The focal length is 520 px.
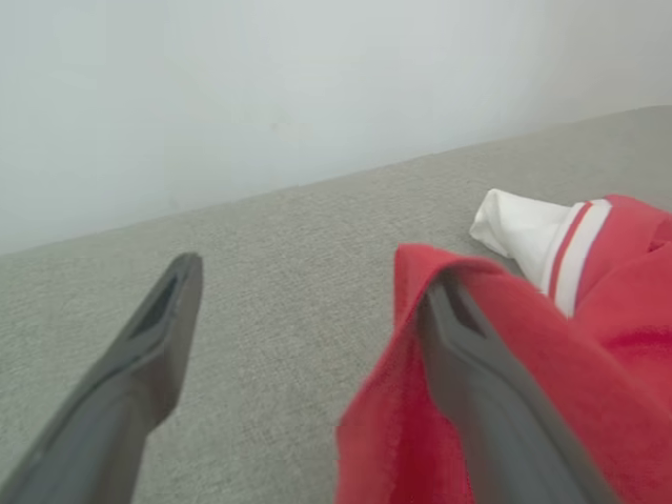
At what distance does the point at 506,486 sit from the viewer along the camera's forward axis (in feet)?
0.214

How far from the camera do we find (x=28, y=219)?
1.459 feet

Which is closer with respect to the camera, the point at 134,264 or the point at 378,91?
the point at 134,264

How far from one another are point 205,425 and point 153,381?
0.412 ft

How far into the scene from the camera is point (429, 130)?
61.4 cm

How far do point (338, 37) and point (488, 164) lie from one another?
0.204 m

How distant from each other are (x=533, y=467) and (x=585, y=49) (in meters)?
0.732

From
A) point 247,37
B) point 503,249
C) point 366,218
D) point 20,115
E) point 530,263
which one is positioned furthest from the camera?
point 247,37

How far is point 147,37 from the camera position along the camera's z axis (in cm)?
42.4

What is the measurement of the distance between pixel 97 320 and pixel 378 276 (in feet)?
0.491

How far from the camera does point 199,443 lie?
7.40 inches

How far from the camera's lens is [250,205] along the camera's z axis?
1.178ft

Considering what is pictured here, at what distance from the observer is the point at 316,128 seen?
0.542 m

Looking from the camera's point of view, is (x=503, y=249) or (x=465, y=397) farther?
(x=503, y=249)

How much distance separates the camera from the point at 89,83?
0.419 metres

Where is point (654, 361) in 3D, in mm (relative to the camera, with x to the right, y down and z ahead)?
(122, 42, 199)

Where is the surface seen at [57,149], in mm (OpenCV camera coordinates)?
(-248, -91, 430)

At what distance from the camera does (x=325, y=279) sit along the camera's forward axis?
27.9 centimetres

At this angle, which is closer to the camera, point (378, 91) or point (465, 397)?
point (465, 397)

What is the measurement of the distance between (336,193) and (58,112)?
255mm

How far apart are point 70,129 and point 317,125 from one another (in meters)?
0.243

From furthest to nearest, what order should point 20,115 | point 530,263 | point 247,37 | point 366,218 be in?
point 247,37
point 20,115
point 366,218
point 530,263

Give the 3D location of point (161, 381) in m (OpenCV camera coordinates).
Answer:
(-0.029, 0.022, 0.082)
